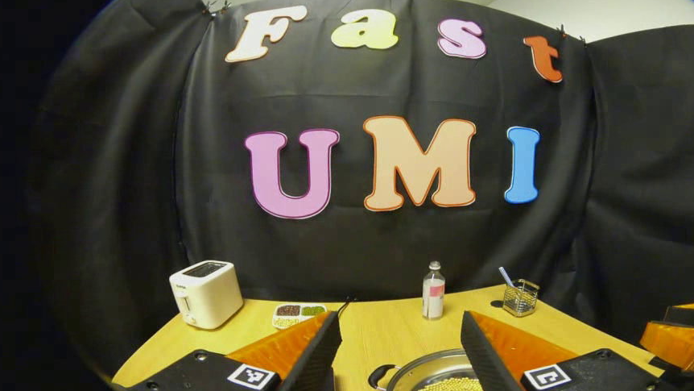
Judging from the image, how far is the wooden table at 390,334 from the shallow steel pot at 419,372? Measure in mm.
Around 228 mm

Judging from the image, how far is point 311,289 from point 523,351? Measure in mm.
Around 773 mm

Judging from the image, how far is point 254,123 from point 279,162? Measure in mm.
Around 175 mm

